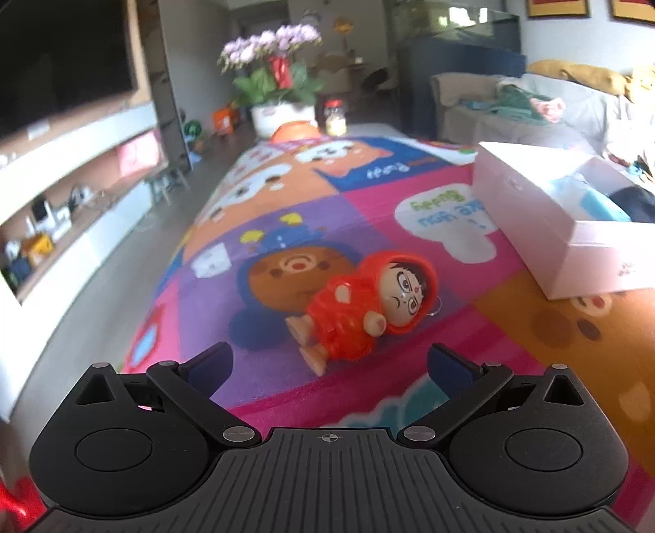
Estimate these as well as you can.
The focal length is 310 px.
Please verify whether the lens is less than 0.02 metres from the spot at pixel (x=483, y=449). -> no
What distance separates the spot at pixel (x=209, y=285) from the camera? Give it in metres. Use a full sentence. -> The spot at pixel (x=209, y=285) has a depth from the camera of 0.231 metres.
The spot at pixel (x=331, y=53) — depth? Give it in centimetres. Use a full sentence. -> The camera sees the spot at pixel (x=331, y=53) at a depth of 319.1 centimetres.
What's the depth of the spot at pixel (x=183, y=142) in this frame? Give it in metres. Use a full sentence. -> From the lens, the spot at pixel (x=183, y=142) is about 2.359 metres away.
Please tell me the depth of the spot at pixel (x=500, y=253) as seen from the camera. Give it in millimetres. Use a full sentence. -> From where the picture was taken, the spot at pixel (x=500, y=253) is about 239 millimetres away.
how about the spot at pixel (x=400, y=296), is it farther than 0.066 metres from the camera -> yes
